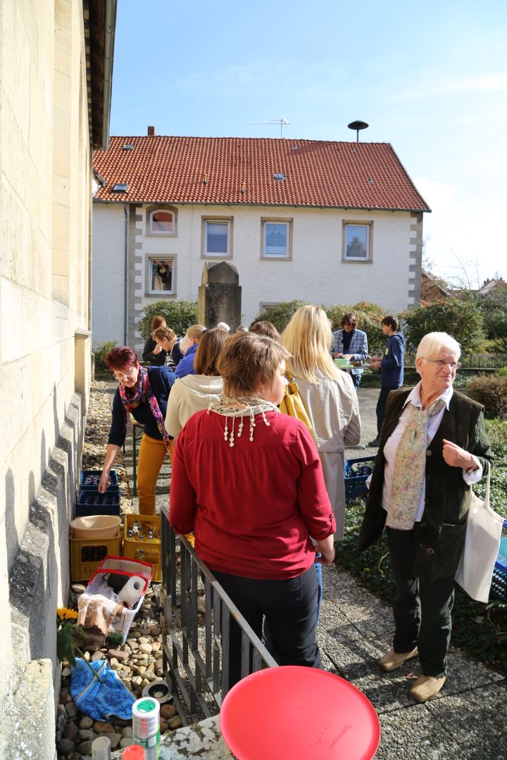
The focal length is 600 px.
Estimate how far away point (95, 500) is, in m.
5.055
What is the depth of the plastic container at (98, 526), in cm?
434.8
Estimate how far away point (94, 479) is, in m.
5.828
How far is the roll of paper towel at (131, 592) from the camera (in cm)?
392.8
